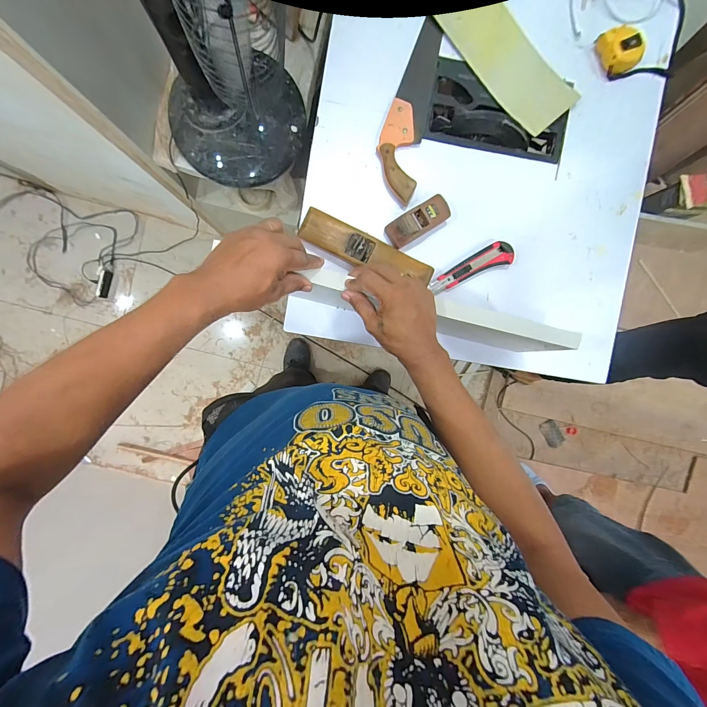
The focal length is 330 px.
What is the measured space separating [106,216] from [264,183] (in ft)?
3.31

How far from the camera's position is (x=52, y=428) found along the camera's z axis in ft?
0.85

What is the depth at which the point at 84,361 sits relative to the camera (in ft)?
0.93

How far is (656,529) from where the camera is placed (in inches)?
59.23

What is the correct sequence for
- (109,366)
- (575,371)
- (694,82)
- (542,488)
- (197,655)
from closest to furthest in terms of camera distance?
(197,655) < (109,366) < (575,371) < (694,82) < (542,488)

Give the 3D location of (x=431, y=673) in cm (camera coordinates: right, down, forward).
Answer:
(3.6, 15.0, 15.3)

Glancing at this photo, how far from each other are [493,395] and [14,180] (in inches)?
84.75

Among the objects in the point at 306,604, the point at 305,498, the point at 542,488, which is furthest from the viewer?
the point at 542,488

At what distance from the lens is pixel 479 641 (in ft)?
0.54

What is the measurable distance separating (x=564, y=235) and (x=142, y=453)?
1653 mm

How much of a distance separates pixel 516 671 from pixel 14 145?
1.63 m

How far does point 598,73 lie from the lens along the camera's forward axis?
0.57 metres

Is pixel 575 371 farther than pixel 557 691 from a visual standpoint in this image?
Yes

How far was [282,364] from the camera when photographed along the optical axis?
1.41 meters

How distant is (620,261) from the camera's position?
23.49 inches

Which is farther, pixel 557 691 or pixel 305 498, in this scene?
pixel 305 498

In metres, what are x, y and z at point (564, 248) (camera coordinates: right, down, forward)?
(0.388, -0.193, 0.602)

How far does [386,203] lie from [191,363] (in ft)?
3.80

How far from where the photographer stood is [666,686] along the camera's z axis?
0.664 ft

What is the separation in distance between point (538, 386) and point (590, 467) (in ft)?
1.53

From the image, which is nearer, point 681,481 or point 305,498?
point 305,498

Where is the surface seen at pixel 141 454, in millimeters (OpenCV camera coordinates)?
(-910, 432, 1401)

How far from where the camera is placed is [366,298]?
1.386 feet
